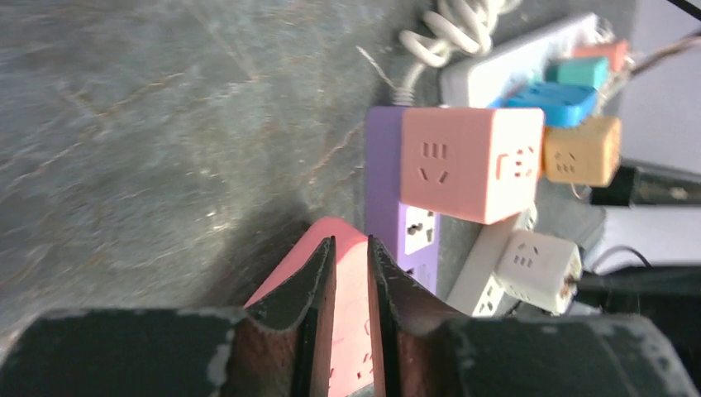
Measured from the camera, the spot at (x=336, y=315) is 0.187 m away.
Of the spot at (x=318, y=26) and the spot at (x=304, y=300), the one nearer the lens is the spot at (x=304, y=300).
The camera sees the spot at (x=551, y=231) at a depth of 0.570 m.
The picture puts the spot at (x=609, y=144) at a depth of 0.342 m.
